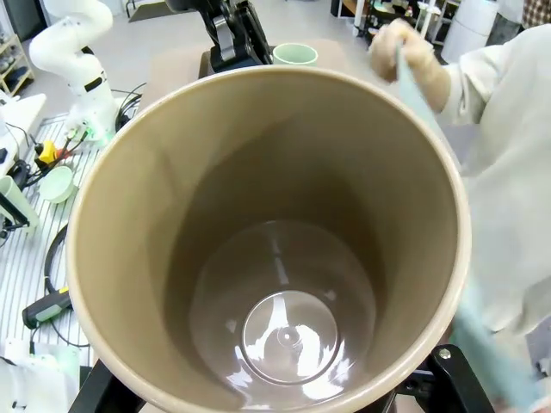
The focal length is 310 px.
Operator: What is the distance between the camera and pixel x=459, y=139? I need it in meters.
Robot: 1.94 meters, roughly.
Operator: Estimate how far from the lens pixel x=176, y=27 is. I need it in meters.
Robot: Approximately 2.81 meters.
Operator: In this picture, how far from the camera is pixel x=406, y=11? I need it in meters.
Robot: It's 2.28 meters away.
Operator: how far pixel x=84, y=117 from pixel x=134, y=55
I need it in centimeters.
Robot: ~224 centimeters
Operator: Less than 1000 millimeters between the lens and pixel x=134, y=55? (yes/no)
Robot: no
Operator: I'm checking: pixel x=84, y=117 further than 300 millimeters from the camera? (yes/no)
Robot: yes
